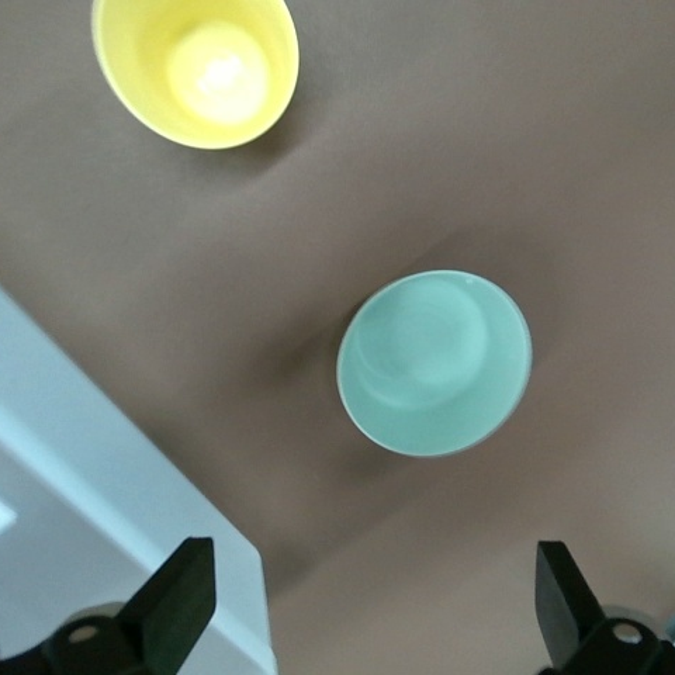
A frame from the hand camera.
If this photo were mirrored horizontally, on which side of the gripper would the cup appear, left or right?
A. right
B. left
A.
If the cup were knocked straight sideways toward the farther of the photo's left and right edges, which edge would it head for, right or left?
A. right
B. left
A.
